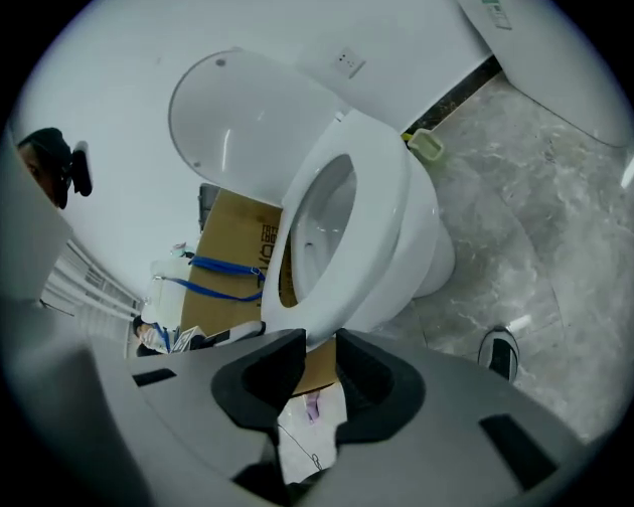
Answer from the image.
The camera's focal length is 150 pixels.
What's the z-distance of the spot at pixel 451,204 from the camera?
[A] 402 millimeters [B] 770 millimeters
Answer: [A] 402 millimeters
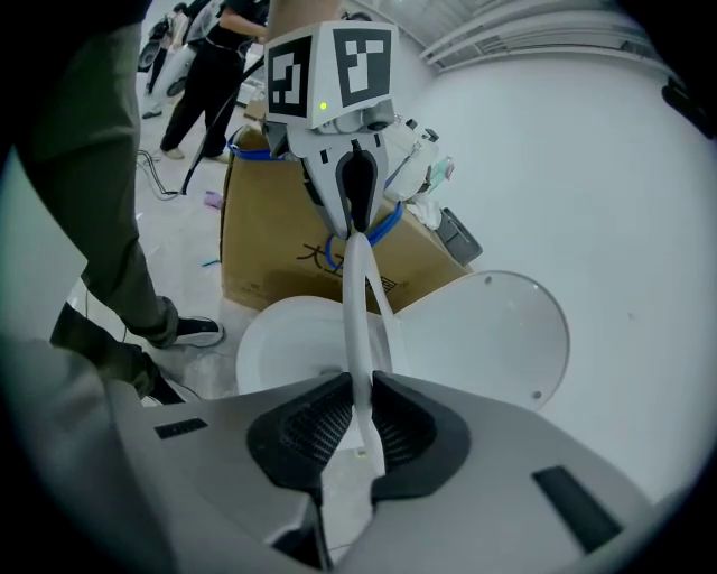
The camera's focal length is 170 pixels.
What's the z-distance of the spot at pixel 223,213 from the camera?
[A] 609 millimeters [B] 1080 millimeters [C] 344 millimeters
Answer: [C] 344 millimeters
